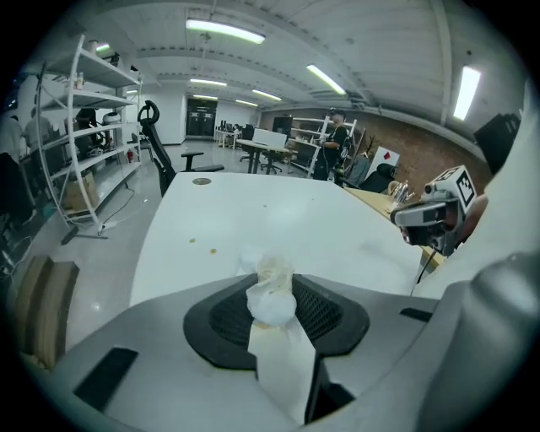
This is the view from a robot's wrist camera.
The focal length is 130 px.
- lens-to-surface at 274,148 distance: 75.3 inches
- camera-to-surface at 358,272 distance: 7.9 inches
- distance from camera to the surface at 314,218: 12.8 inches
